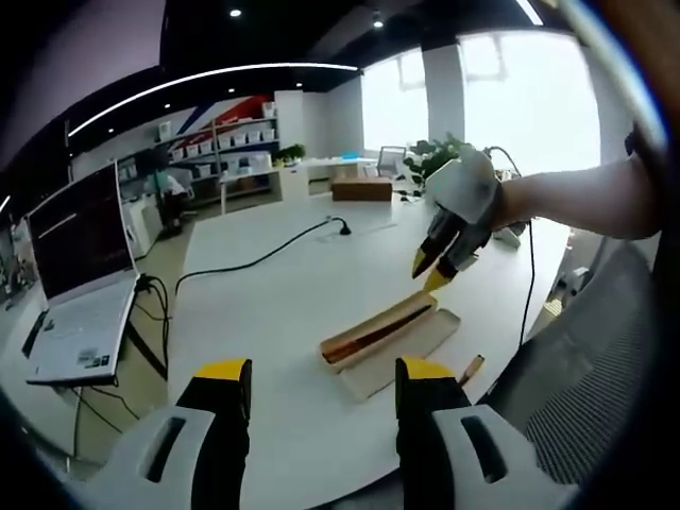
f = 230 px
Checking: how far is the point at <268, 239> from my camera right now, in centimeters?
73.7 cm
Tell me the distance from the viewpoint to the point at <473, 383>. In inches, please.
9.7 in
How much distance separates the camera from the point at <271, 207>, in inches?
43.0 in
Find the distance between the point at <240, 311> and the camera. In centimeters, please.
42.6 cm
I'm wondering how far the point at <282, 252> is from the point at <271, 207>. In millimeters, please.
528 mm
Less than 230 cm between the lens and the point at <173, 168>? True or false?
false
